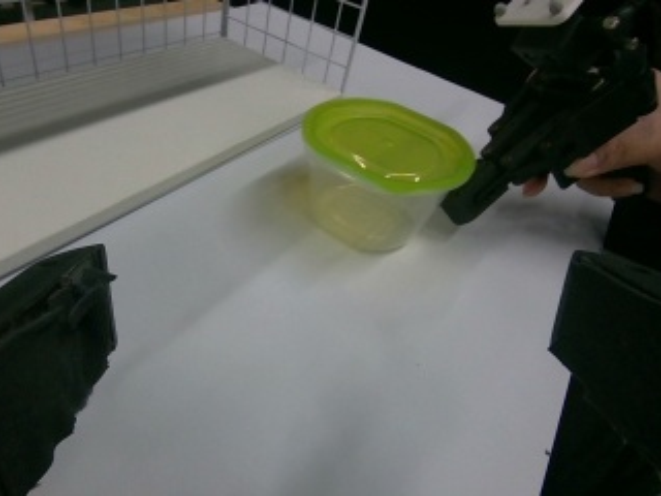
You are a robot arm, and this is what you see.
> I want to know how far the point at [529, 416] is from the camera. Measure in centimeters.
22.8
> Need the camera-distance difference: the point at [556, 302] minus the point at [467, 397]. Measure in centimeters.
7.1
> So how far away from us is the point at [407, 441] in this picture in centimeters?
20.2
